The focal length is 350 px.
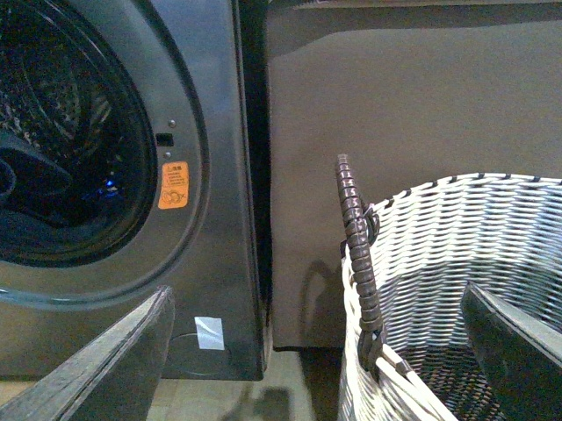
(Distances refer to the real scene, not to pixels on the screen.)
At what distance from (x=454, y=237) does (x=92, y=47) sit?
45.6cm

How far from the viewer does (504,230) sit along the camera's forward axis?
0.436 meters

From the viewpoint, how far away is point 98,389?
0.067m

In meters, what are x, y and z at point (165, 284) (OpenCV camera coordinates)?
(-0.162, 0.098, 0.490)

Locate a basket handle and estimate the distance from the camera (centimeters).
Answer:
(356, 253), 19.7 centimeters

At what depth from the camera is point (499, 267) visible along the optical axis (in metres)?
0.458

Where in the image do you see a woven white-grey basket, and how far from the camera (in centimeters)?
(457, 281), 46.1 centimeters

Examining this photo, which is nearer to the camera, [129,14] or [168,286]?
[129,14]

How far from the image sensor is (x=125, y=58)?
0.342 meters

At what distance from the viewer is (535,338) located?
0.074 meters

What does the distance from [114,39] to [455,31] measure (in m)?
0.328

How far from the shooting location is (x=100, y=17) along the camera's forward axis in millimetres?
324

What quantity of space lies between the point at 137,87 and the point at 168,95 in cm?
3.3

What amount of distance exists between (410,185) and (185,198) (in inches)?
10.72

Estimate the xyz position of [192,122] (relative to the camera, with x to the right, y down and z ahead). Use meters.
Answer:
(-0.094, -0.099, 0.372)

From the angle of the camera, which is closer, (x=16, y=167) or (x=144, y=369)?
(x=144, y=369)

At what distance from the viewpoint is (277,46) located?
35.0 cm

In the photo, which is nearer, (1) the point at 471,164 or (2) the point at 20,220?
(1) the point at 471,164

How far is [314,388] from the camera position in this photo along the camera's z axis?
0.591 m
